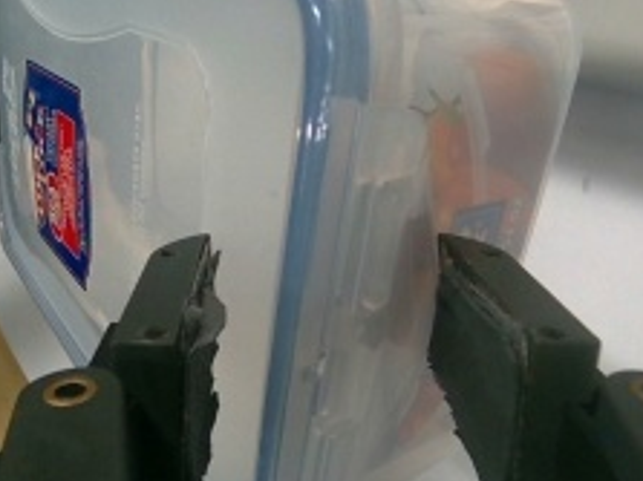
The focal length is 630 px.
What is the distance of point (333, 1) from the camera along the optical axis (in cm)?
7.5

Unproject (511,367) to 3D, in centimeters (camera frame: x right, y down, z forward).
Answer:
(2.2, 1.5, 7.6)

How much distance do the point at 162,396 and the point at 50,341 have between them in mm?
311

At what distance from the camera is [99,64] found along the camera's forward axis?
0.529 ft

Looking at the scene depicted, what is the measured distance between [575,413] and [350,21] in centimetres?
5.3

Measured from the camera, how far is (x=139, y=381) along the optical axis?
7.0cm

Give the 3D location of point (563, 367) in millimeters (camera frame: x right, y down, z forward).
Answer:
(27, 15, 74)

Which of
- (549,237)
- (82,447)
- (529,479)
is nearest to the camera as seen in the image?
(82,447)

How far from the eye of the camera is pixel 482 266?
0.093m

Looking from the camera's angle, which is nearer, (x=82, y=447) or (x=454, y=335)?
(x=82, y=447)

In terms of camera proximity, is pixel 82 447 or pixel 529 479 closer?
pixel 82 447

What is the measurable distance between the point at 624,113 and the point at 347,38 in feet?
0.657

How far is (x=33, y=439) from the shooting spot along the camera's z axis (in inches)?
2.28

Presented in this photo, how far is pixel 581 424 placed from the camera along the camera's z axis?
0.238 ft

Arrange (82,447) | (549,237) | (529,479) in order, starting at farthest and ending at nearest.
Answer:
(549,237)
(529,479)
(82,447)

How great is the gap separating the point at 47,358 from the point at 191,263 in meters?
0.290

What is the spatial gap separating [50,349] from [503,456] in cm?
31.9

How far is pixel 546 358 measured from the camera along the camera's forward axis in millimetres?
74

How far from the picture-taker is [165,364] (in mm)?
70

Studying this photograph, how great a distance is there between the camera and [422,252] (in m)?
0.101

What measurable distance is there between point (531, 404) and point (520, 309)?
0.012m

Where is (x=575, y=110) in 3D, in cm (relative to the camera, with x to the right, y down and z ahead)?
(9.8, -5.0, 25.3)
